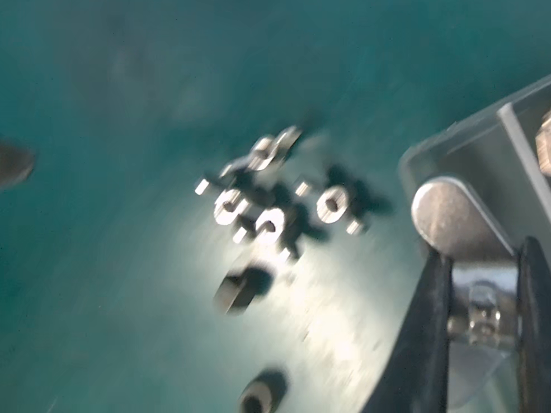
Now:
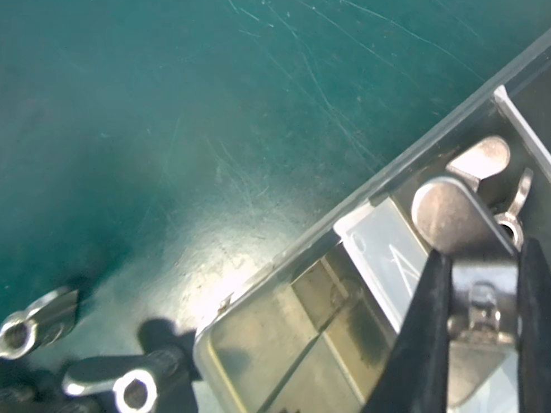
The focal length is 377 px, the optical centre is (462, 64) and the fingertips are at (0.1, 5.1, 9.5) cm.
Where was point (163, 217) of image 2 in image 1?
[352, 103]
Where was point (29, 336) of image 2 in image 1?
[269, 157]
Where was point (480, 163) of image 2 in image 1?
out of view
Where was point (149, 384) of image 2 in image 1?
[341, 200]
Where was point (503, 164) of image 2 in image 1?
out of view
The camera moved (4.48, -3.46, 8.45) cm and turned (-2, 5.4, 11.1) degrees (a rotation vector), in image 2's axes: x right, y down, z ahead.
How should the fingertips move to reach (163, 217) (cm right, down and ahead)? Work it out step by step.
Same point in image 1: (352, 103)
Lens distortion: small
With the camera's turn undone = (352, 103) rotated by (2, -5.4, -11.1) degrees = (322, 115)
Shift in x = 322 - 163 = 159 px
Pixels from centre = 322 - 462 = -140 px
Depth = (focal length * move right - pixels from centre * move ahead) / shift = (377 * 4.48 - (-140) * 8.45) / 159 = (1688.96 - (-1183)) / 159 = 2871.96 / 159 = 18.1 cm
Right of the camera ≈ -14.4 cm
Down from the camera ≈ 6.9 cm
Offset = (right, down, depth) - fingertips = (-14.4, 6.9, 18.1) - (0.1, 5.1, 9.5) = (-14.5, 1.8, 8.6) cm
Is that point where the fingertips would close? no
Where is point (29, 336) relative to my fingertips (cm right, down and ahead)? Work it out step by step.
Same point in image 1: (269, 157)
Lens distortion: small
With the camera's turn undone = (269, 157) rotated by (2, -5.4, -11.1) degrees = (246, 188)
Shift in x = 246 - 29 = 217 px
Pixels from centre = 246 - 462 = -216 px
Depth = (focal length * move right - pixels from centre * move ahead) / shift = (377 * 4.48 - (-216) * 8.45) / 217 = (1688.96 - (-1825.2)) / 217 = 3514.16 / 217 = 16.2 cm
Right of the camera ≈ -18.6 cm
Down from the camera ≈ 10.9 cm
Offset = (right, down, depth) - fingertips = (-18.6, 10.9, 16.2) - (0.1, 5.1, 9.5) = (-18.7, 5.8, 6.7) cm
Is that point where the fingertips would close? no
